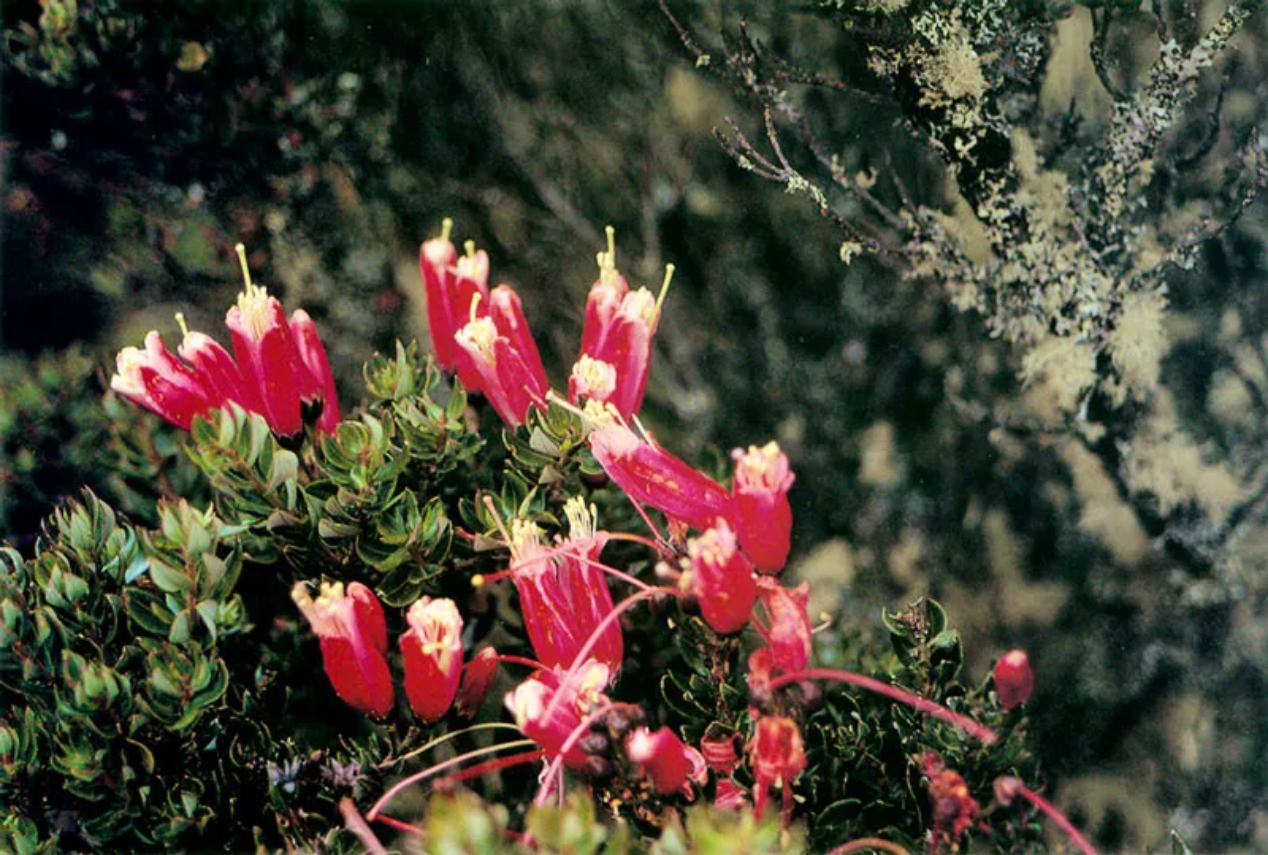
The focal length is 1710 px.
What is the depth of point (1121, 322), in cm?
35.7
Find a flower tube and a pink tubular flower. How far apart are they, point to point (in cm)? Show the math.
Flower tube: at (565, 592), depth ≈ 30.9 cm
Pink tubular flower: at (620, 330), depth ≈ 32.7 cm
Offset in the image plane ≈ 4.9 cm
Depth offset = 32.7 − 30.9 = 1.8 cm
Straight-line distance = √(offset in the image plane² + depth offset²) = √(4.9² + 1.8²) = 5.2 cm
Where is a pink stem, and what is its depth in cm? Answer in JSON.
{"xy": [893, 695], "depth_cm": 30.7}
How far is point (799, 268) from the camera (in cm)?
37.9
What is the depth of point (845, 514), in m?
0.385
